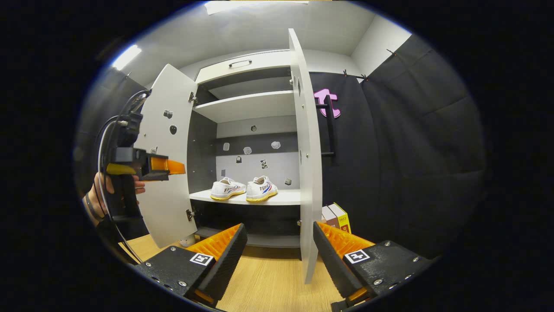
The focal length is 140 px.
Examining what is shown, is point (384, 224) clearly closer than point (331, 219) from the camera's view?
No

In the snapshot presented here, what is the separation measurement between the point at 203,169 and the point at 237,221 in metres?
0.35

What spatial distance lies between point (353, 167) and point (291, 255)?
0.73 m

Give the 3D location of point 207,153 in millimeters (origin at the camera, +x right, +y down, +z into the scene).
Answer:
(-388, -39, 690)

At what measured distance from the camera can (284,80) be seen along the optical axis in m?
0.61

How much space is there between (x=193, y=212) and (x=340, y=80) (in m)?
1.49

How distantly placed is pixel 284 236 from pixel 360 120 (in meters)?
0.99

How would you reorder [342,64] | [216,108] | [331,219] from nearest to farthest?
[331,219] < [216,108] < [342,64]

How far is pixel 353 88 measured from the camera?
91.3 centimetres

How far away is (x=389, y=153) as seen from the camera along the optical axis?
722 mm

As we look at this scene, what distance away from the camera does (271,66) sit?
1.581ft

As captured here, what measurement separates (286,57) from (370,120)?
2.603ft

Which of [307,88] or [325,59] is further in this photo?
[325,59]

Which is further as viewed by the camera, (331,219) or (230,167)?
(230,167)

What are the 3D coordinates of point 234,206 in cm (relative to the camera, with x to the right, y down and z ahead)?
(-22.9, 28.8, 67.4)

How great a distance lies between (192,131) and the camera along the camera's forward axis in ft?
1.83

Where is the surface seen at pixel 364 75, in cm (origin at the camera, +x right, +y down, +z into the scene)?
(84.8, -93.0, 90.8)

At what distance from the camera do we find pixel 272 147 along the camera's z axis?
75.5 centimetres

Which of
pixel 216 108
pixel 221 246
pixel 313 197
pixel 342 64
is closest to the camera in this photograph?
pixel 221 246

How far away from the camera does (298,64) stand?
0.22m

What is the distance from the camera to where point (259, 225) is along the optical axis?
55.4 centimetres

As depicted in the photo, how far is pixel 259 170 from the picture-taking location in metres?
0.76

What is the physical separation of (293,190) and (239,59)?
2.724 feet
